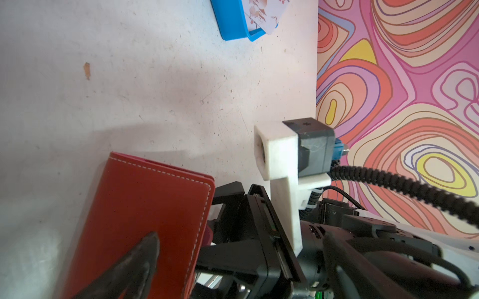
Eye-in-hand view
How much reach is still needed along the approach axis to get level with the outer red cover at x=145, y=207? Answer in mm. Roughly 14 mm ahead of the tips.
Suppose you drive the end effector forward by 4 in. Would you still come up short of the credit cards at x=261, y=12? Yep
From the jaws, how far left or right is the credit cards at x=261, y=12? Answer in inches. Looks like 1.1 in right.
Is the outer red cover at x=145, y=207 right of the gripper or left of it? Going by the photo, left.
